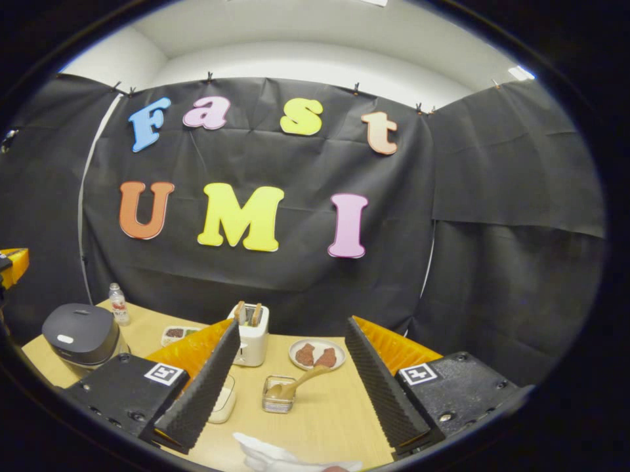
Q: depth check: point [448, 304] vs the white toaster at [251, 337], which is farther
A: Point [448, 304].
